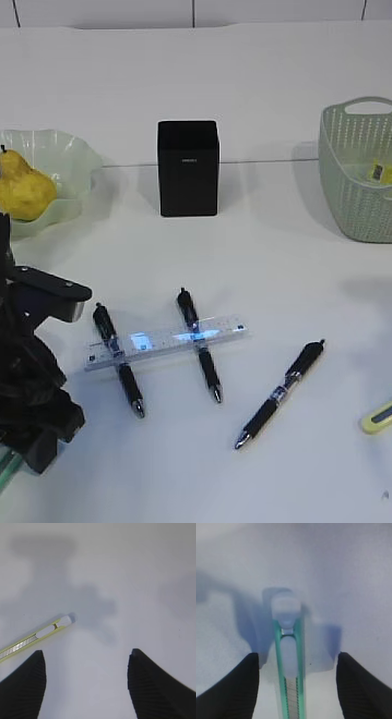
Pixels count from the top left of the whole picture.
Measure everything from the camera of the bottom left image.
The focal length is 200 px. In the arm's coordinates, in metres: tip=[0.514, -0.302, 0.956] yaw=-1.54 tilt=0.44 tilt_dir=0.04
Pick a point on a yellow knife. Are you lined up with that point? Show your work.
Yellow knife: at (29, 639)
Where the gripper would land: (84, 632)
Offset right in the image ≈ -0.075 m
Offset up in the image ≈ -0.008 m
Image right, in the arm's axes = (cos(yaw), sin(yaw)) = (cos(-1.54), sin(-1.54)) = (0.031, -1.000)
Image up, in the arm's axes = (-sin(yaw), cos(yaw)) = (1.000, 0.031)
Move = offset right * image right + offset up * image up = -0.075 * (0.031, -1.000) + (-0.008) * (1.000, 0.031) = (-0.010, 0.075) m
New position = tip + move = (0.514, -0.302) + (-0.010, 0.075) = (0.504, -0.227) m
Length of the move = sqrt((-0.010)^2 + 0.075^2) = 0.076 m
Lined up (within 0.02 m)? 0.076 >= 0.02, so no
